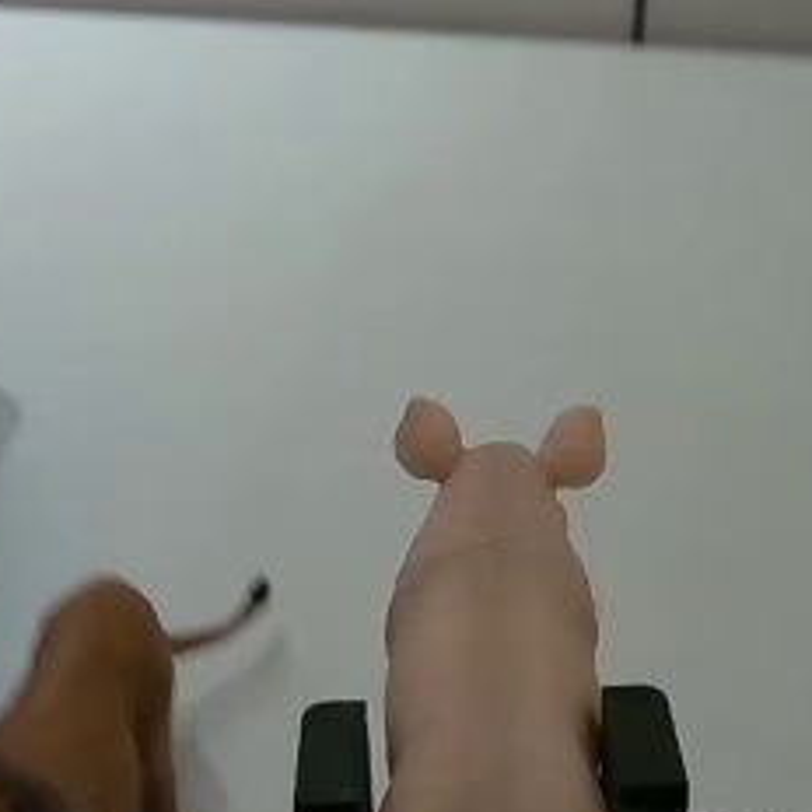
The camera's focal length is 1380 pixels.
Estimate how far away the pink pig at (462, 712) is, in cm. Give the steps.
Real size ≈ 2.5 cm
Edges: (386, 712), (596, 712)
Apparent size = 596 - 386 = 210 px
Depth = focal length · real size / apparent size = 1380 · 2.5 / 210 = 16.4 cm
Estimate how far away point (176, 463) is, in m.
0.32
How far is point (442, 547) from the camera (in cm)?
18.2
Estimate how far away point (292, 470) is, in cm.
32.3
